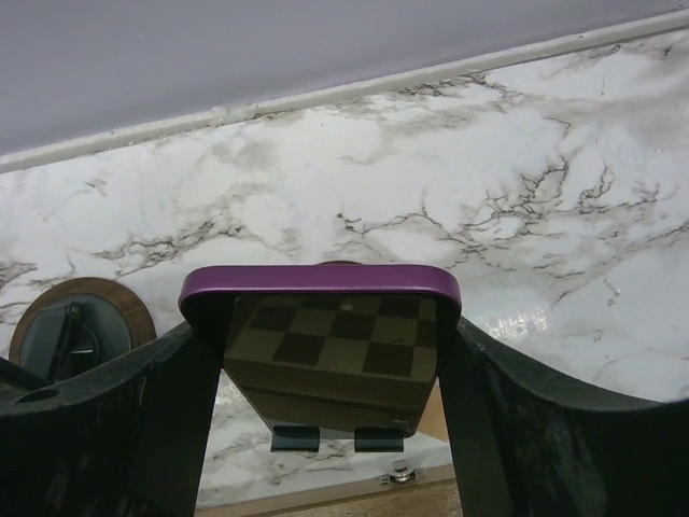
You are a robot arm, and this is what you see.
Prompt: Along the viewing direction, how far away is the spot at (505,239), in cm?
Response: The range from the camera to the spot at (505,239) is 26.0cm.

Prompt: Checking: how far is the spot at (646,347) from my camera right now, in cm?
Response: The spot at (646,347) appears at a camera distance of 24.3cm.

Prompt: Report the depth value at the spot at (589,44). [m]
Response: The spot at (589,44) is at a depth of 0.281m.

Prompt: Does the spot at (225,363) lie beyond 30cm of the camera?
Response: no

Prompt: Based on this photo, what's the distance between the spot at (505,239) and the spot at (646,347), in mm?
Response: The spot at (646,347) lies at a distance from the spot at (505,239) of about 101mm.

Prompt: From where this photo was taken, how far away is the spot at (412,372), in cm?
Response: The depth of the spot at (412,372) is 13.4cm.

